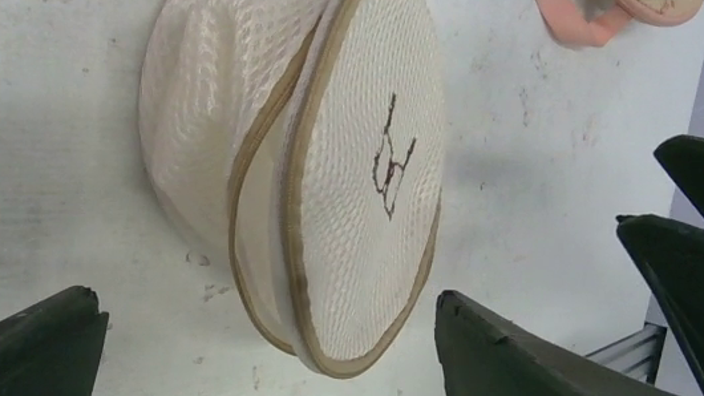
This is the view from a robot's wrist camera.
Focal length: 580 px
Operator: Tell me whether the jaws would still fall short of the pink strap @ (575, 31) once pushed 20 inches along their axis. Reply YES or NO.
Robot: NO
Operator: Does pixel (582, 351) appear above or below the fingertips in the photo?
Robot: below
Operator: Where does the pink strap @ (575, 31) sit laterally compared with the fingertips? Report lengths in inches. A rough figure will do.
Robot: 8 right
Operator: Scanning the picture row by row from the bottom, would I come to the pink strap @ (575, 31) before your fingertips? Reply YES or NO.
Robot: NO
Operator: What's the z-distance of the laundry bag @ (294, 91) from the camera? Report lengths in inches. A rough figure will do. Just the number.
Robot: 7
